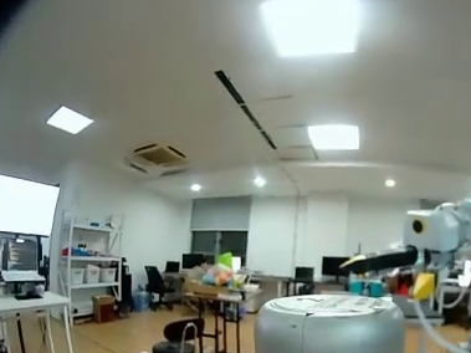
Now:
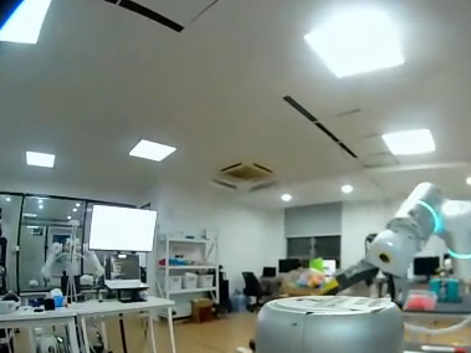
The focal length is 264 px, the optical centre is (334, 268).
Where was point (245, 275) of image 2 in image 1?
[148, 269]
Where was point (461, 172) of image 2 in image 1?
[381, 173]
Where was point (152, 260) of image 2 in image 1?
[55, 249]
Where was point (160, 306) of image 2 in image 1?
[62, 304]
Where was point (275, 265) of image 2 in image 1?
[178, 259]
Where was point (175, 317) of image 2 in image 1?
[77, 316]
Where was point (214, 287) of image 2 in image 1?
[116, 282]
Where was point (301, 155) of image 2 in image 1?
[218, 141]
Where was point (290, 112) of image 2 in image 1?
[219, 90]
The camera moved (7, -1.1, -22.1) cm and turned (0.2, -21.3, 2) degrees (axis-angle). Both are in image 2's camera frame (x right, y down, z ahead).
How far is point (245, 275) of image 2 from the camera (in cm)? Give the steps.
Match in image 1: (148, 269)
Lens distortion: too large to triangulate
Depth ≈ 535.7 cm
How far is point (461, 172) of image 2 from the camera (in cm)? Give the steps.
Match in image 1: (381, 173)
Lens distortion: too large to triangulate
Depth ≈ 368.4 cm
